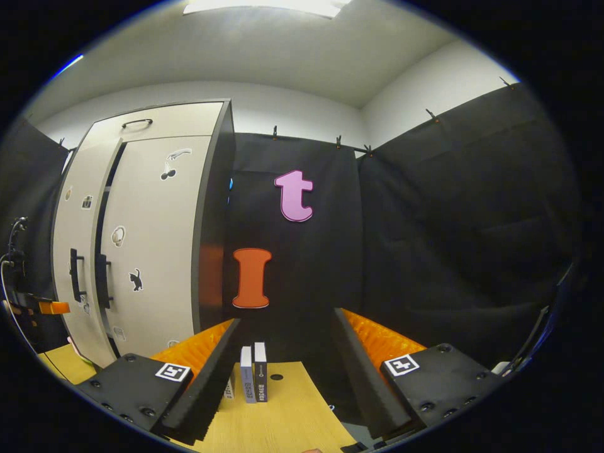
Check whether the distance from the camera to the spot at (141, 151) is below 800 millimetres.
yes
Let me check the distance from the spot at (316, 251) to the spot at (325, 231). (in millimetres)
about 145 millimetres
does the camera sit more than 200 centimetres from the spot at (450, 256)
no
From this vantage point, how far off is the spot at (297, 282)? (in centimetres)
about 103.9 centimetres
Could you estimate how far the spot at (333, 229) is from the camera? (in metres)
about 1.164 metres
